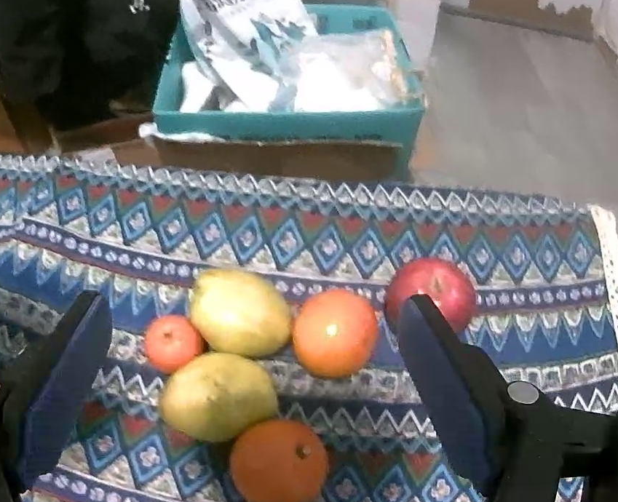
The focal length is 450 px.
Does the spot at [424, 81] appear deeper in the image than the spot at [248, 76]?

yes

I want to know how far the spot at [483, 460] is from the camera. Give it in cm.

7.1

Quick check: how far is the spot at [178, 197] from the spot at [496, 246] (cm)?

30.6

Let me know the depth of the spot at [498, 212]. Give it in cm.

41.0

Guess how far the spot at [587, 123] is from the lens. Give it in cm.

111.5

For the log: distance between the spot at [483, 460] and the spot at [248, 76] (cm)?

58.5

